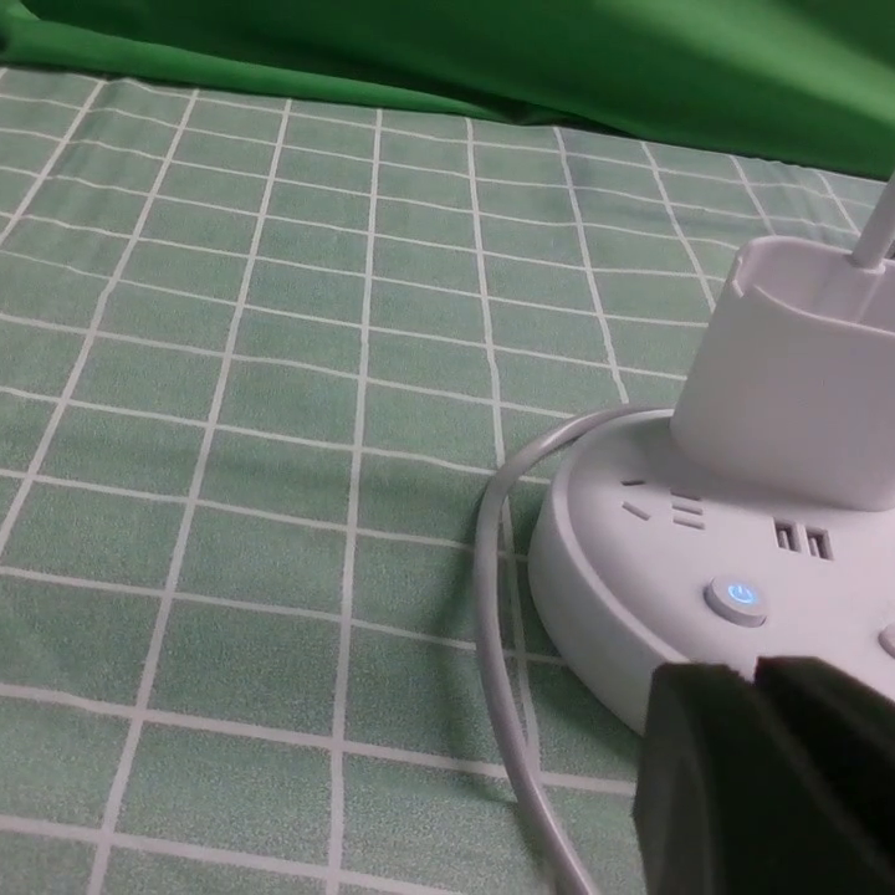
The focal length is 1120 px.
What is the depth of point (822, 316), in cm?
29.7
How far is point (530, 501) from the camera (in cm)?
35.9
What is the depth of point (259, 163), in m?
0.532
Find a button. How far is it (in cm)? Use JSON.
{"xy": [734, 598], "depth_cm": 28.4}
